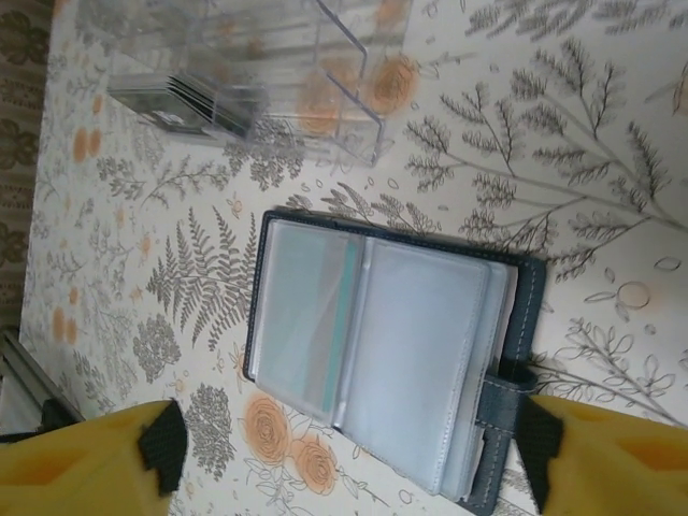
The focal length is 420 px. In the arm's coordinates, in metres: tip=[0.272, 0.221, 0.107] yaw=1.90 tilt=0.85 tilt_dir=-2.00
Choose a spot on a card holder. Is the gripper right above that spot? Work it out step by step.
Card holder: at (419, 344)
Spot straight below the gripper: (488, 369)
Gap right in the image ≈ -0.030 m
Gap up in the image ≈ 0.007 m
Image right, in the arm's axes = (cos(yaw), sin(yaw)) = (cos(1.90), sin(1.90)) = (-0.323, 0.946)
Image up, in the arm's axes = (-sin(yaw), cos(yaw)) = (-0.946, -0.323)
Move = gap right · image right + gap up · image up = -0.030 · (-0.323, 0.946) + 0.007 · (-0.946, -0.323) = (0.003, -0.031) m
Goal = tip + move = (0.272, 0.221) + (0.003, -0.031) = (0.275, 0.190) m
Distance to move = √(0.003² + (-0.031)²) = 0.031 m
Lined up (within 0.02 m)? 0.031 ≥ 0.02, so no
